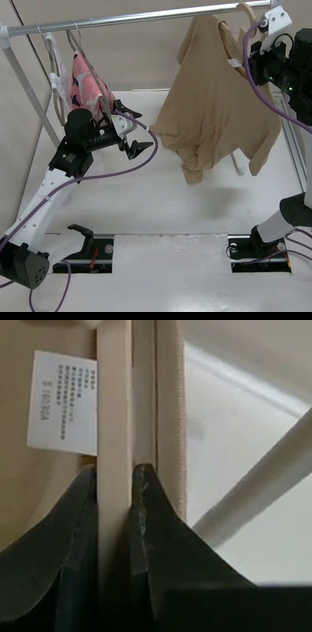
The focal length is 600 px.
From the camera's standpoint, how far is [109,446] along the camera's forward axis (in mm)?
129

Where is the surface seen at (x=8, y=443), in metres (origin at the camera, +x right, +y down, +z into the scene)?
(-0.156, -0.035, 0.628)

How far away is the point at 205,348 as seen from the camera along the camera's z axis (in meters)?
0.76

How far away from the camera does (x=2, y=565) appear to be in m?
0.09

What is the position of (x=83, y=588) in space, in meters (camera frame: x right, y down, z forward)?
(-0.009, 0.014, 0.078)

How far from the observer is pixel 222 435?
2.356 ft

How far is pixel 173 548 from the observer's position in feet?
0.31

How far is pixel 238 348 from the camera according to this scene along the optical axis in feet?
2.45

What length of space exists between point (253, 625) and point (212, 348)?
75.0 centimetres

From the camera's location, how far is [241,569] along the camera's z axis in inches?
26.53

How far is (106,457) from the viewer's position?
0.418 ft

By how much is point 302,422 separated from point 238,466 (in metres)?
0.45

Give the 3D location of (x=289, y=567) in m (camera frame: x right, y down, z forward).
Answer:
(0.149, 0.100, 0.689)

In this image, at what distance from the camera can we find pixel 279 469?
0.30 m
